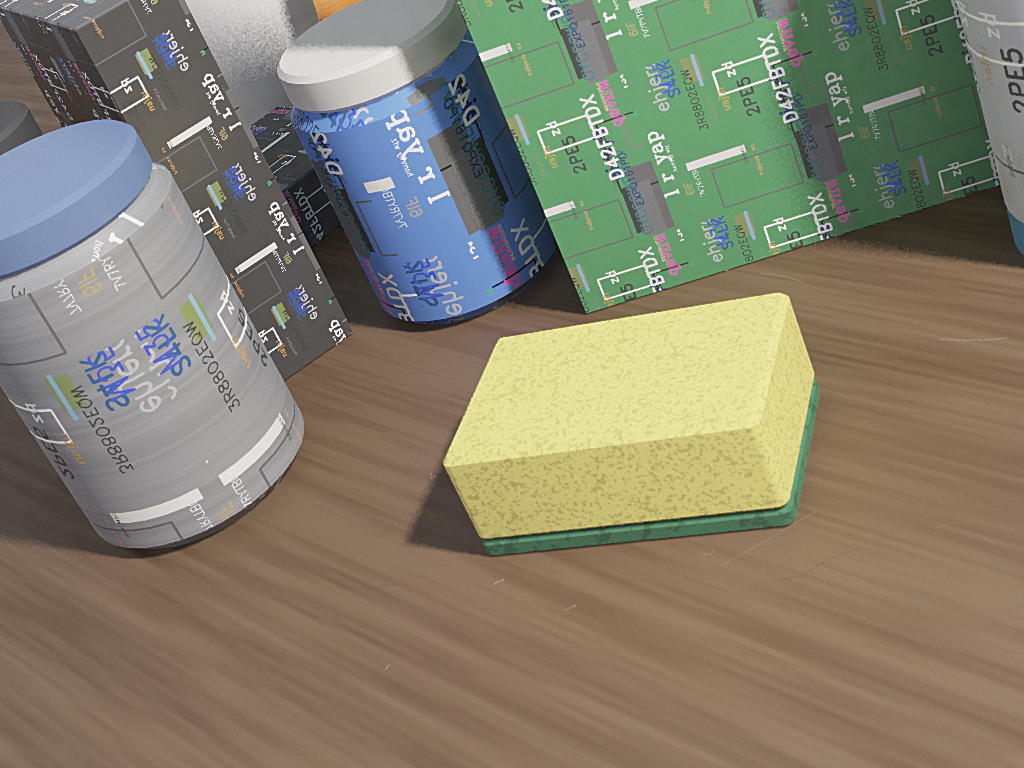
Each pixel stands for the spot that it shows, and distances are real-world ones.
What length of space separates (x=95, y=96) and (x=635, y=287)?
0.669ft

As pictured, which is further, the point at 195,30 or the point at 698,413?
the point at 195,30

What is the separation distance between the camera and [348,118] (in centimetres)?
57.9

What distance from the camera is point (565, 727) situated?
43.0 centimetres

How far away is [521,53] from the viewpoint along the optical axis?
54.0cm

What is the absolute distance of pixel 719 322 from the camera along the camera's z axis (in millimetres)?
486

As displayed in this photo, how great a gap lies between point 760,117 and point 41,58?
0.886ft

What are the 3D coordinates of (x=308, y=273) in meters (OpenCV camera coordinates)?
(-0.078, -0.042, 0.631)

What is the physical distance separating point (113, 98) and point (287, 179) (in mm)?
157

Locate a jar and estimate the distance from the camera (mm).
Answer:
[417, 158], 583 mm

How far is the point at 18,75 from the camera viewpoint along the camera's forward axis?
1134 millimetres

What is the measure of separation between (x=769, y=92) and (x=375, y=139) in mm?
137

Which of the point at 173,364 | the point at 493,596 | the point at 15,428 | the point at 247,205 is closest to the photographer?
the point at 493,596

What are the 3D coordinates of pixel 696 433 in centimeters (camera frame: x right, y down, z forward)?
(5.0, 1.3, 44.9)

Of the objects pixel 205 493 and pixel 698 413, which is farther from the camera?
pixel 205 493

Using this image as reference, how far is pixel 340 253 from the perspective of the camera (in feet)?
2.341

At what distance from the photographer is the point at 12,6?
616 millimetres

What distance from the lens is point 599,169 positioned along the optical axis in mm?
563
